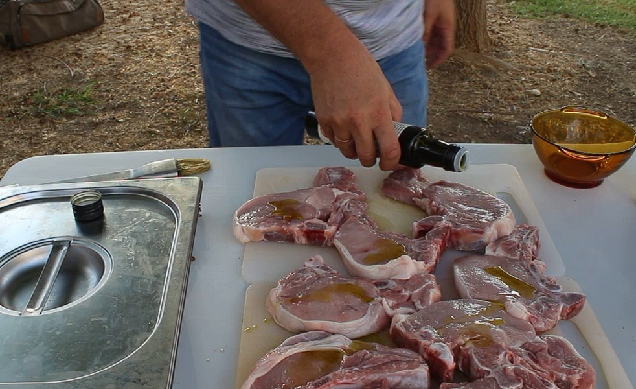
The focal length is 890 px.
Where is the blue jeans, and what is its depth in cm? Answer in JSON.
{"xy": [282, 93], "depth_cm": 137.3}
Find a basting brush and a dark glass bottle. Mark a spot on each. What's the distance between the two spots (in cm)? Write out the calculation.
Basting brush: pixel (150, 171), depth: about 123.6 cm
Dark glass bottle: pixel (411, 146), depth: about 115.9 cm
Gap across the image: about 35.5 cm
Depth gap = 123.6 - 115.9 = 7.7 cm
Straight-line distance = sqrt(gap across the image^2 + depth gap^2) = sqrt(35.5^2 + 7.7^2) = 36.3 cm
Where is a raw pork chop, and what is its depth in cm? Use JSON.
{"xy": [344, 301], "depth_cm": 103.7}
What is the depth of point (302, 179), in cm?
127.0
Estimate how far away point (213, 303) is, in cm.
106.7
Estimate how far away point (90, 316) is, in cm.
96.5
